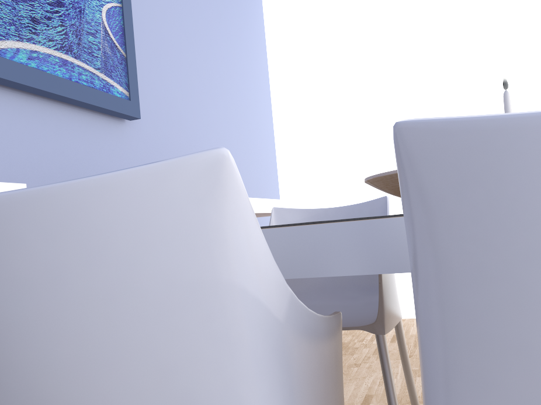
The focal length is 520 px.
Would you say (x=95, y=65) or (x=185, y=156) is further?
(x=95, y=65)

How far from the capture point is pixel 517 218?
1.12 feet

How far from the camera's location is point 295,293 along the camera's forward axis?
1.90 metres

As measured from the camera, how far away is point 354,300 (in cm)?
181

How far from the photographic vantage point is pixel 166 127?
239 cm

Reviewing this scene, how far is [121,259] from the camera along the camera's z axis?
1.43 ft

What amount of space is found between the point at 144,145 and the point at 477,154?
1.98 metres

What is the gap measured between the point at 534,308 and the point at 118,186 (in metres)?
0.32

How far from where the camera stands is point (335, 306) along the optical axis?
1.81m

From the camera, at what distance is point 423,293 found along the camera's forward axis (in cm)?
41

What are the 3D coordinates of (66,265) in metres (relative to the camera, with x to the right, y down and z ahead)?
(-0.17, 0.05, 0.44)

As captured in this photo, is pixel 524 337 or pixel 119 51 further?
pixel 119 51

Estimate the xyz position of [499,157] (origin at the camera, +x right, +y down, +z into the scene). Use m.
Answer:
(0.15, -0.03, 0.34)

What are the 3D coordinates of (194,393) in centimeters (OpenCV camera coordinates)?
(-7, 17, 45)

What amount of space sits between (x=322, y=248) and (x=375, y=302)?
1176 millimetres

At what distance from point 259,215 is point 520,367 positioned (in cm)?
212

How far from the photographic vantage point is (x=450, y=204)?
371 millimetres

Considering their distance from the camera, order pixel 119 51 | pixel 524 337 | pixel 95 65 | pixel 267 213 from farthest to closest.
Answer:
pixel 267 213 → pixel 119 51 → pixel 95 65 → pixel 524 337

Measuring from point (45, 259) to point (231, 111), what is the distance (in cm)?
279

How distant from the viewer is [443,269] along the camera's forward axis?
1.27ft

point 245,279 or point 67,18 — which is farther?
point 67,18

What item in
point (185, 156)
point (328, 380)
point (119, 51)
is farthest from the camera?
point (119, 51)

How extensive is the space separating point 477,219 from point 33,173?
1515 millimetres
